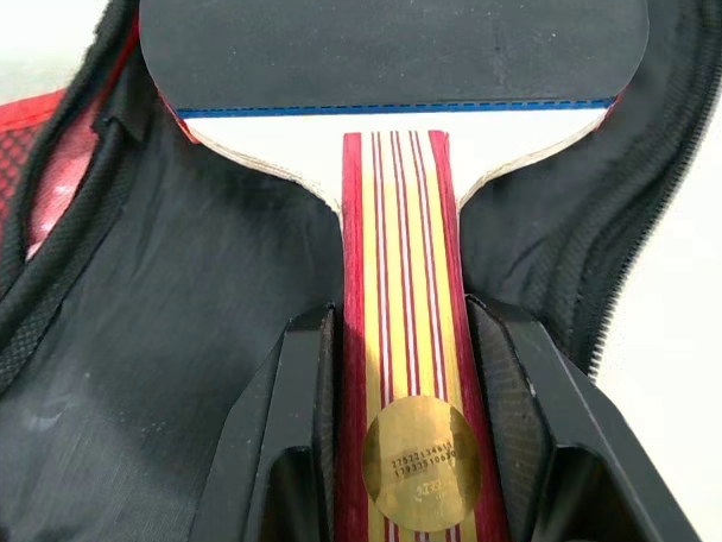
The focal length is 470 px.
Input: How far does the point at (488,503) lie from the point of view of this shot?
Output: 75 millimeters.
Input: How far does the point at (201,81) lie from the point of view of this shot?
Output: 116 millimeters.
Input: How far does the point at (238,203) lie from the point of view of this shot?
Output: 119 millimeters.
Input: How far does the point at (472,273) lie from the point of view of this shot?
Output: 109 millimeters.
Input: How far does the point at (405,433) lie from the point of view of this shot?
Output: 78 millimeters.
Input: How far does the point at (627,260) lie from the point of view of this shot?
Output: 115 millimeters.
